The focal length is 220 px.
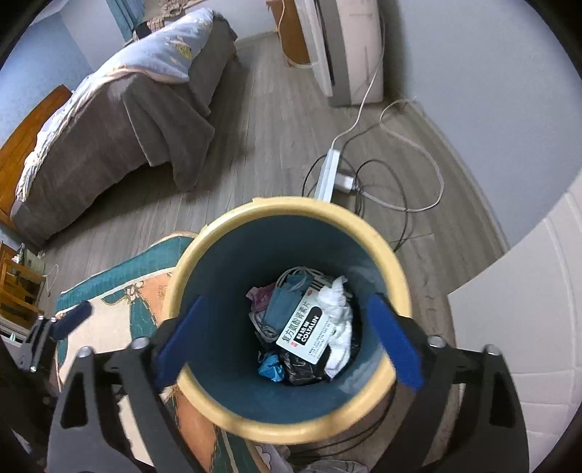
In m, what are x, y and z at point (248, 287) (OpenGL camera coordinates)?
(-0.064, -0.081, -0.356)

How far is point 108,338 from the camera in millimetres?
255

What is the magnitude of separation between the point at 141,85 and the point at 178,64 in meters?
0.169

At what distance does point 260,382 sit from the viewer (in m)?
0.279

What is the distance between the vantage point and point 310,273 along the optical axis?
35.8cm

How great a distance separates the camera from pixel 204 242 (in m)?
0.252

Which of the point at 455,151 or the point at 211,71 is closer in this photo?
the point at 455,151

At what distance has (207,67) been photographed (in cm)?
82.9

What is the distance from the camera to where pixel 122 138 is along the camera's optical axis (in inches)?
20.60

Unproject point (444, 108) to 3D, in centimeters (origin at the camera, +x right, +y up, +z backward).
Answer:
(42.8, 35.5, -42.3)

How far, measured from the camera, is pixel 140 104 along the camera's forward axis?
0.447m

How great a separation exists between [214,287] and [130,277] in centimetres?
14.5

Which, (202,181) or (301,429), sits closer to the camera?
(301,429)

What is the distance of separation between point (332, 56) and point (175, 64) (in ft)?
1.711

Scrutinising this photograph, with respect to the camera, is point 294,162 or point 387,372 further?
point 294,162

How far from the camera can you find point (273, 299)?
35.7cm

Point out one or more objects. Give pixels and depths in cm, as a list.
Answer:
- tissue (338, 320): 30.2 cm
- bin (284, 411): 18.2 cm

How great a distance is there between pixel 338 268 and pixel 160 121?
625 mm
